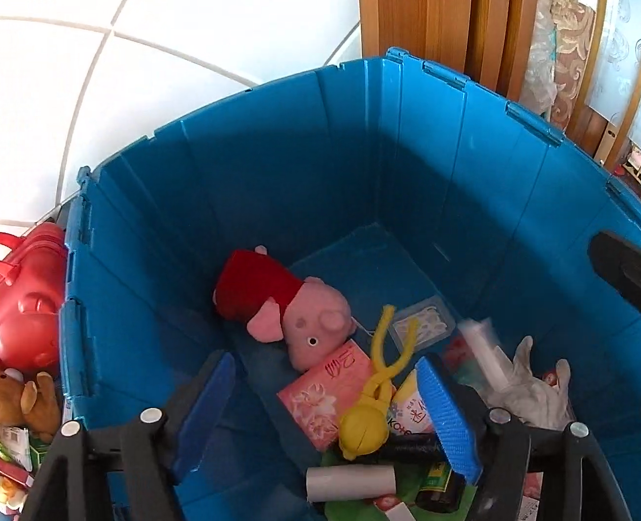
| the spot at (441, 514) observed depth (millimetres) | 208 |
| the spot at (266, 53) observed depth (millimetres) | 432 |
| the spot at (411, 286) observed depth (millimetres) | 381 |
